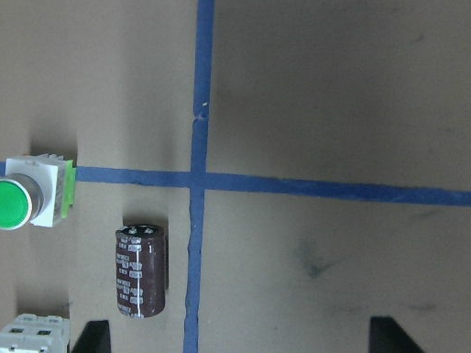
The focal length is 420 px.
Question: What lateral offset separates the capacitor at pixel (140,248) from the gripper's fingertips?
1) 4.9 cm to the right 2) 4.9 cm to the left
Answer: 2

Question: Advance the TCP 6 cm along its approach direction: would it remain short of the capacitor at pixel (140,248)?
1) Yes 2) No
Answer: 1

Question: Relative to the claw's center line in the wrist camera, how far up or down is the capacitor at pixel (140,248)? Measure in cm.
Answer: 0.5 cm up

